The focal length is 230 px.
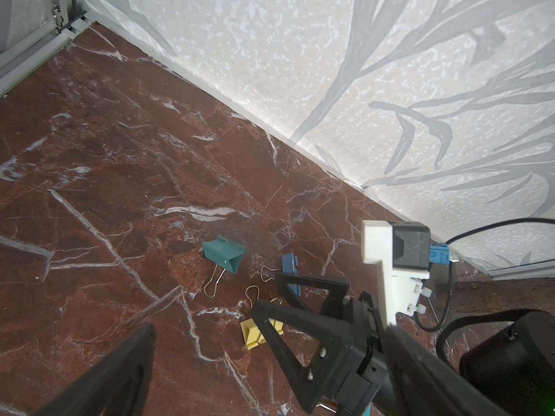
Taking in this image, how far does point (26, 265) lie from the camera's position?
7.24 inches

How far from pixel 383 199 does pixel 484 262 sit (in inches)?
18.18

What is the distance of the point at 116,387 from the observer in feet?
0.24

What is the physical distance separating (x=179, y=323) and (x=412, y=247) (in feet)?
0.72

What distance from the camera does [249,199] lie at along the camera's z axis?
0.34m

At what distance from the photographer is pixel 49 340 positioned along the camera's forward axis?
176 mm

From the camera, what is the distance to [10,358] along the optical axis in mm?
162

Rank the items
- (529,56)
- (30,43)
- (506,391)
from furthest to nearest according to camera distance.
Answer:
(529,56), (30,43), (506,391)

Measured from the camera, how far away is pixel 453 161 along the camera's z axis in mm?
474

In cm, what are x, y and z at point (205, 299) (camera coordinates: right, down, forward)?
(-7.9, 9.4, 25.4)

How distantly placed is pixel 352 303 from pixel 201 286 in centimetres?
15.8

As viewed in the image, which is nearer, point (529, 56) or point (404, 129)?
point (529, 56)

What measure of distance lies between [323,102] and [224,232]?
27.1cm

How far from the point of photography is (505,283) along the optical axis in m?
0.45

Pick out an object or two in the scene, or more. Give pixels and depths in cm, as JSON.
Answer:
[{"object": "yellow clip", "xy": [250, 335], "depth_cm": 25.8}]

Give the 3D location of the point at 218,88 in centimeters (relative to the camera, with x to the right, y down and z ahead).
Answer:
(-10.3, -19.3, 39.8)

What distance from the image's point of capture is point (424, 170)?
49.9 centimetres

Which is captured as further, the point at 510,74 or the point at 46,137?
the point at 510,74
